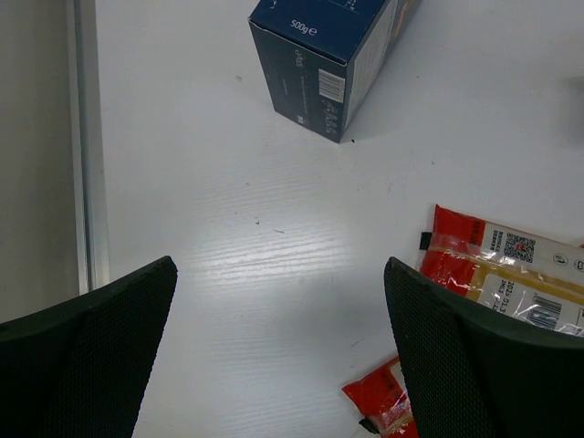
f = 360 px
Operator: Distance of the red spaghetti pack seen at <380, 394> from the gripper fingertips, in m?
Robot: It's 0.216 m.
